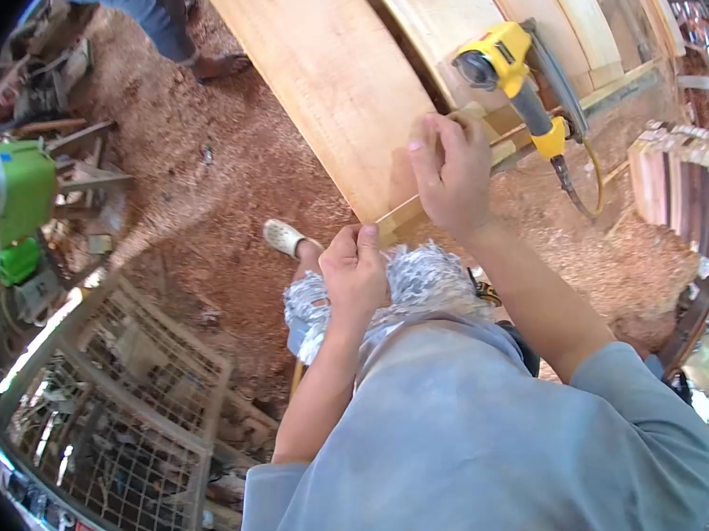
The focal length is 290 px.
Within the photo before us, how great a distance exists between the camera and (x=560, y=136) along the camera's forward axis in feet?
0.999

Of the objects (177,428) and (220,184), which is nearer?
(177,428)

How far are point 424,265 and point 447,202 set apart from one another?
394 millimetres

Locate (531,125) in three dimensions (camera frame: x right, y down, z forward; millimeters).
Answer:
(229, -191, 302)

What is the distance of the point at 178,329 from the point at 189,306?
0.164 metres

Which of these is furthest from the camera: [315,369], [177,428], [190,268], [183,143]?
[190,268]

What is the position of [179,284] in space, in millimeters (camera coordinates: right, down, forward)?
(-838, 85, 1200)

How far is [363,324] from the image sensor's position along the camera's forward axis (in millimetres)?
338

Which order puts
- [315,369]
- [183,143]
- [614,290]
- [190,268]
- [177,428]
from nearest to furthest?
[315,369] < [177,428] < [183,143] < [190,268] < [614,290]

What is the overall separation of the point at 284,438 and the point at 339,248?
0.858 feet

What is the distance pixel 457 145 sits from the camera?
0.283 meters

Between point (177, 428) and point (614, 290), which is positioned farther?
point (614, 290)

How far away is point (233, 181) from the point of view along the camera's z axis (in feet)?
3.559

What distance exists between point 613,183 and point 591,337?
1.853 meters

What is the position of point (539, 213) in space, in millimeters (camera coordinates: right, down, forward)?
(994, -289, 1326)

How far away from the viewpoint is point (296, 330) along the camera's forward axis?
0.647m

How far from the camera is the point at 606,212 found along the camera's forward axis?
4.389 feet

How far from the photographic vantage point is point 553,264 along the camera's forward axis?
4.849ft

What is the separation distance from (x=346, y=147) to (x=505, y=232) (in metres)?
0.213

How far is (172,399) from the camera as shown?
2.742ft

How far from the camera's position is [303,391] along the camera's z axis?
1.125 ft

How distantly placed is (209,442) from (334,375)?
81.8 centimetres

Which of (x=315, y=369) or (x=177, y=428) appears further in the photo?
(x=177, y=428)
